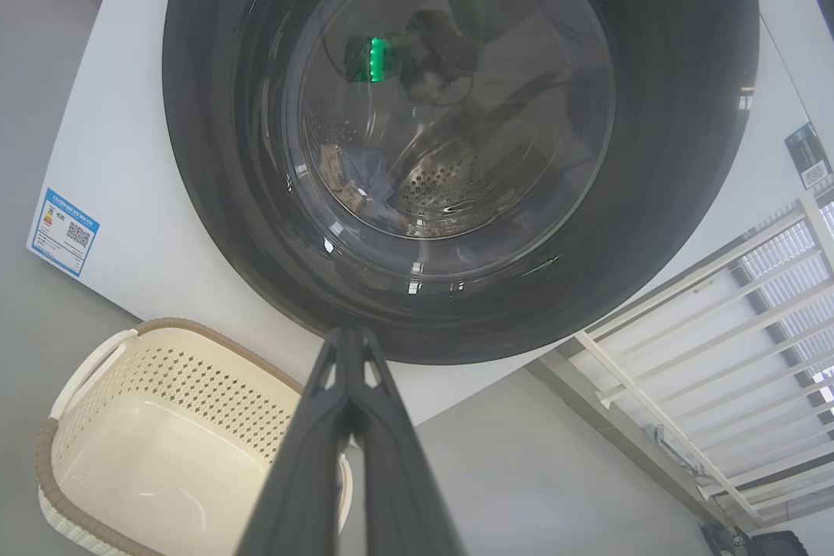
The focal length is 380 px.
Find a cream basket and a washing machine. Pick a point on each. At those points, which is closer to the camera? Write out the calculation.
Cream basket: at (161, 437), depth ≈ 47.7 cm
Washing machine: at (280, 130), depth ≈ 35.5 cm
Compare the depths: 35.5 < 47.7
Closer: washing machine
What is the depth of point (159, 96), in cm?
34.7
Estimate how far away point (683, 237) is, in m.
0.322
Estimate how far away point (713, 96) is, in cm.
26.8
